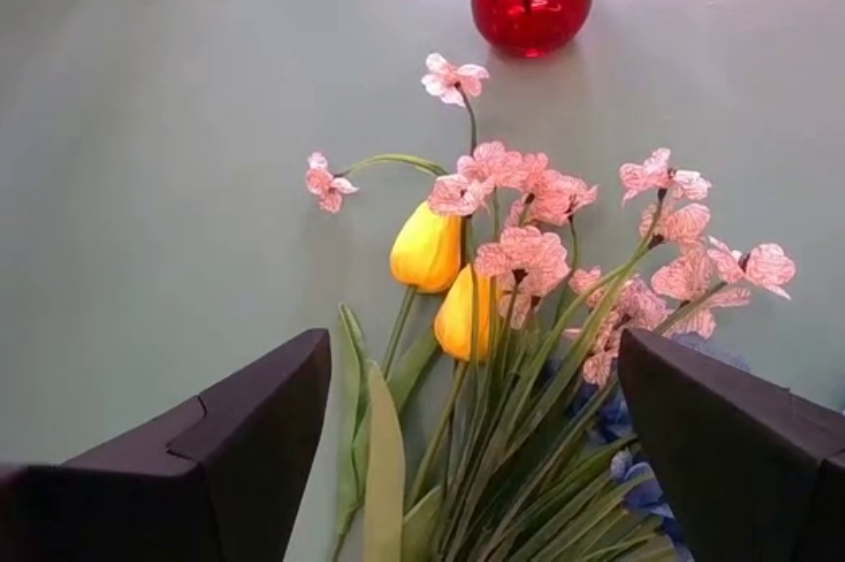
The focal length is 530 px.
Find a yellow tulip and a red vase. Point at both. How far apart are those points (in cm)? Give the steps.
Yellow tulip: at (428, 244), depth ≈ 24.7 cm
Red vase: at (529, 12), depth ≈ 29.1 cm
Offset in the image plane ≈ 14.2 cm
Depth offset = 29.1 - 24.7 = 4.4 cm
Total distance = √(offset in the image plane² + depth offset²) = √(14.2² + 4.4²) = 14.9 cm
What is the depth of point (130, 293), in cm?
31.3
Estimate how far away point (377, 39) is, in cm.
35.1
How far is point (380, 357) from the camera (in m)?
0.262
